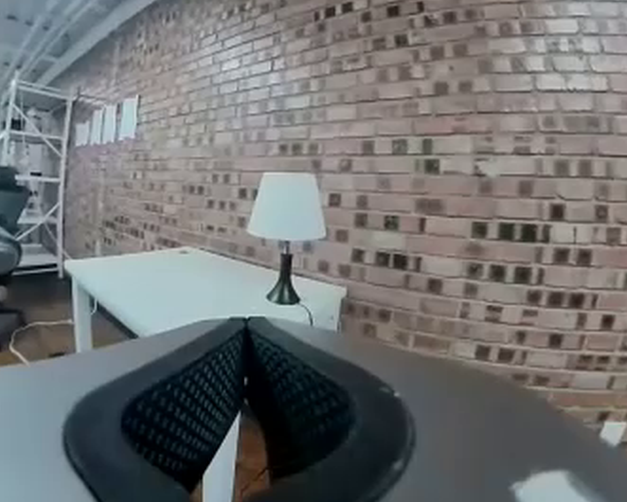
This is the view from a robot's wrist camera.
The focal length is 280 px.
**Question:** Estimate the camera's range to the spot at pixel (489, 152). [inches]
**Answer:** Depth: 30.4 in.

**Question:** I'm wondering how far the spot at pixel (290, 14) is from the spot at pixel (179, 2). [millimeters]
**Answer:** 912 mm or so.

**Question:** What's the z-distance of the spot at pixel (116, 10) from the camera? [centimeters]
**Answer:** Maybe 146.9 cm.

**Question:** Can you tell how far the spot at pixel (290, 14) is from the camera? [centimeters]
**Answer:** Estimated at 92.4 cm.

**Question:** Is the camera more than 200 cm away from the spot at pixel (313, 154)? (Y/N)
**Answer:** N.

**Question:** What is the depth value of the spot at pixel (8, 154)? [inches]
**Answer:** Approximately 60.6 in.

